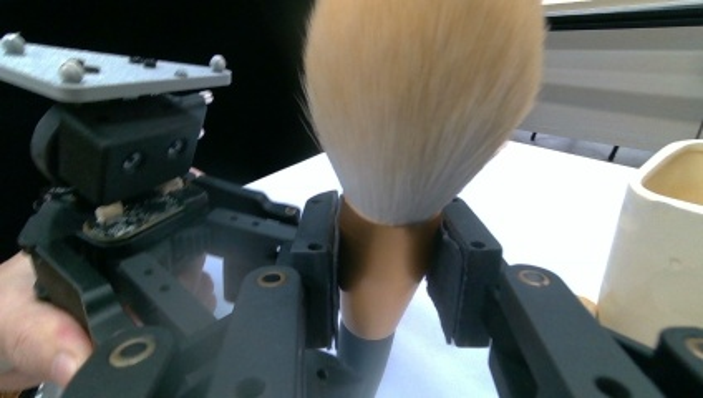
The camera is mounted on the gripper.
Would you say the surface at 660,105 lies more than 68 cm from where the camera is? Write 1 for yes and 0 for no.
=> 1
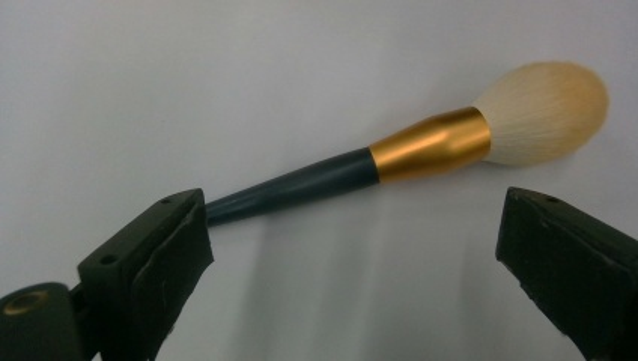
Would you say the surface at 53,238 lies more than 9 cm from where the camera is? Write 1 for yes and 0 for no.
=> 1
